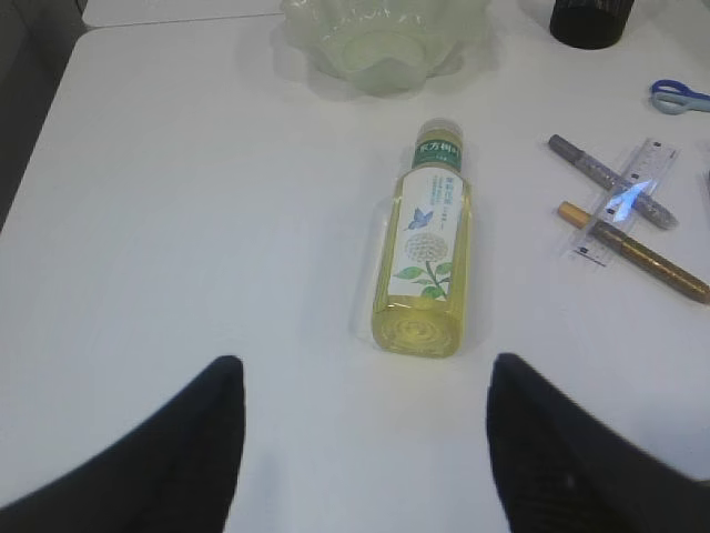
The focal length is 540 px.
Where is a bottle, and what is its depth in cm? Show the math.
Location: (427, 261)
Edge pixels: (385, 234), (468, 241)
Size in pixels = sqrt((468 - 385)^2 + (241 - 234)^2) = 83 px
Physical size ≈ 5.8 cm
Depth = focal length * physical size / size in pixels = 540 * 5.8 / 83 = 37.7 cm
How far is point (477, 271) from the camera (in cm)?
42.9
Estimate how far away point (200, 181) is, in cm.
50.1
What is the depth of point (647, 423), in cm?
35.3
